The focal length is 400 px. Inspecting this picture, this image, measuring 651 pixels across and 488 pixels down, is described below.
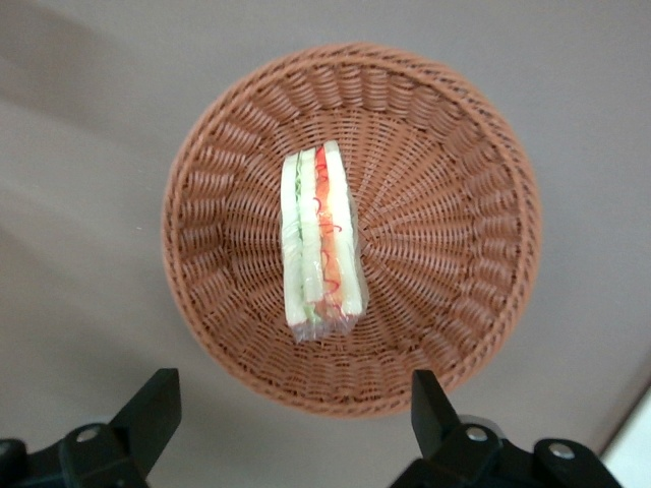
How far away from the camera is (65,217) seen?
1.219 ft

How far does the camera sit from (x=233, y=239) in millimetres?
352

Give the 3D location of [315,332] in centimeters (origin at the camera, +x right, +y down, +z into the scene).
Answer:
(-0.8, 5.2, 24.3)

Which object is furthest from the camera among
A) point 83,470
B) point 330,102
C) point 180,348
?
point 180,348

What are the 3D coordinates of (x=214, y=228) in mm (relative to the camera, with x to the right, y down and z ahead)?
(-100, -18, 346)

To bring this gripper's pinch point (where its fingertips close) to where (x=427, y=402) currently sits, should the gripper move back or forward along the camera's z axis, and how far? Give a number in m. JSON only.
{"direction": "back", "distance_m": 0.041}

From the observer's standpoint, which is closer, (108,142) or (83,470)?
(83,470)

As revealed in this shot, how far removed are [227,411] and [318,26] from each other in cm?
37.0

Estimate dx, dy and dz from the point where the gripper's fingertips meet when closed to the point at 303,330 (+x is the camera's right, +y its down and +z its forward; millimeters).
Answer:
(-3, -3, 77)

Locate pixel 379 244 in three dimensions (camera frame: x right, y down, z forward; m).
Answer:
(0.045, -0.004, 0.344)

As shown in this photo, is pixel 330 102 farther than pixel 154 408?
Yes

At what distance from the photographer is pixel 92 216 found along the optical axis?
0.370m

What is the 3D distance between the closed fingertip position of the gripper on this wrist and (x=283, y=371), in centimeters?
19.1

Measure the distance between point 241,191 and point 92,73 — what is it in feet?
0.558

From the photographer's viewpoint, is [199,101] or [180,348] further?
[180,348]

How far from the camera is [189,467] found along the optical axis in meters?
0.410

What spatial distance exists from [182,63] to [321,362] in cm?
29.2

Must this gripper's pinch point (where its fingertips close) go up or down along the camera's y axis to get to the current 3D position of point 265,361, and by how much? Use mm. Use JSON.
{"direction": "down", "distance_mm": 46}

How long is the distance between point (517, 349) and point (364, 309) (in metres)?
0.203

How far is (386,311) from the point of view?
0.353 meters

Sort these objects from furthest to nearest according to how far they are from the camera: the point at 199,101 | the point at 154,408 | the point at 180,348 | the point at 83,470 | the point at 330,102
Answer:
the point at 180,348
the point at 199,101
the point at 330,102
the point at 154,408
the point at 83,470

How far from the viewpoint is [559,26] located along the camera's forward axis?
0.321 meters

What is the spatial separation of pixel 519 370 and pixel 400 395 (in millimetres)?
131

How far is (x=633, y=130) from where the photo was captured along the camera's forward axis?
13.06 inches

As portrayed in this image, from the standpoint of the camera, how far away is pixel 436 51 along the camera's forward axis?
12.98 inches

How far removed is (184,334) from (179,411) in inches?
9.99

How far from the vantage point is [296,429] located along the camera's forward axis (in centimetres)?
39.6
